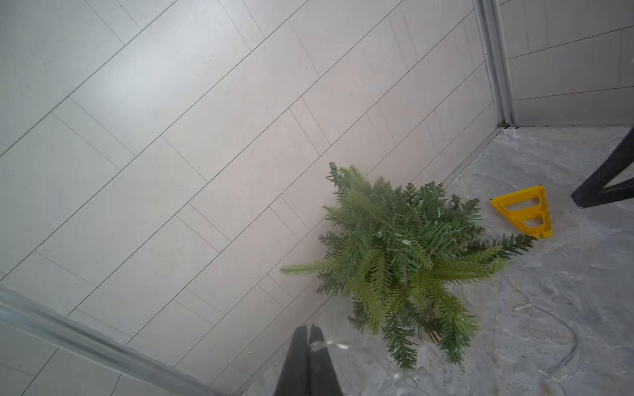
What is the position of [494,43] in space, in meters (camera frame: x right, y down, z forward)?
(0.503, -0.413, 0.597)

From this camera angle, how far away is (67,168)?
1.379 ft

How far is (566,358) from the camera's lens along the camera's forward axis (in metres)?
0.323

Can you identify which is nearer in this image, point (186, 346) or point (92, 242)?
point (92, 242)

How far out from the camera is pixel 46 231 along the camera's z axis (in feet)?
1.455

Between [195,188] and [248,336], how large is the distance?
0.448m

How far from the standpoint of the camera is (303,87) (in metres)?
0.498

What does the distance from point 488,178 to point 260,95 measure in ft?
2.045

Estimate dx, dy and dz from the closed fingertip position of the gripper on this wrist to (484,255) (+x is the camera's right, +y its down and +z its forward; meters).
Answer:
(0.186, -0.002, 0.138)

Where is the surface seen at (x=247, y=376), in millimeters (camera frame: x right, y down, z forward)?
(-187, 487, 678)

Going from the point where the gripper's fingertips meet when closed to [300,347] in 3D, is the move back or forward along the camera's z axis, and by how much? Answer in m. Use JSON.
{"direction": "back", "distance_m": 0.017}

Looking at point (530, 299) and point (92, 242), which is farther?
point (92, 242)

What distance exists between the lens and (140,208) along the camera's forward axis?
0.482m

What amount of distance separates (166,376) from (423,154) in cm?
85.5

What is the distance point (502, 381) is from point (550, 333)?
0.343ft

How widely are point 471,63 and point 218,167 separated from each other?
0.720 metres

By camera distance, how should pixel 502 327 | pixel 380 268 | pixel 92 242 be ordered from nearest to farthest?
1. pixel 380 268
2. pixel 502 327
3. pixel 92 242

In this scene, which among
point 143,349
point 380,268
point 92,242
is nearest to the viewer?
point 380,268

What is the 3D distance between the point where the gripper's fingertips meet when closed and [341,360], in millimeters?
513

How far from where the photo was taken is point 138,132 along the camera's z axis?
434mm

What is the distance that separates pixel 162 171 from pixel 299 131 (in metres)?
0.309

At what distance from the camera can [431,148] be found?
2.175 feet

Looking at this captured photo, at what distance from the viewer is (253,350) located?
2.232 feet

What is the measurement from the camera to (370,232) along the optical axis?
0.896 feet

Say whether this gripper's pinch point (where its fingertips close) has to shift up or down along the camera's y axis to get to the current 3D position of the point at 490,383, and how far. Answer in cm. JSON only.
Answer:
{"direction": "down", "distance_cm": 21.3}

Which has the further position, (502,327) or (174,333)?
(174,333)

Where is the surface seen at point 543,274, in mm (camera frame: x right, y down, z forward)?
(427, 114, 400)
